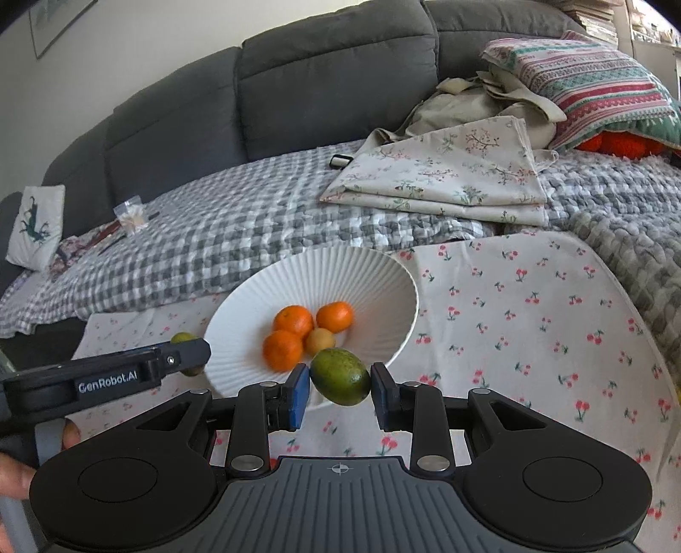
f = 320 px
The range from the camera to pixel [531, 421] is 0.067 m.
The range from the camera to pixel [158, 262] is 0.452 m.
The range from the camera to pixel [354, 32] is 0.634 m.
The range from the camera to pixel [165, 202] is 0.764 m.
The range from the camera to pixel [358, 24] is 0.625 m.
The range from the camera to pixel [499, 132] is 0.405 m.
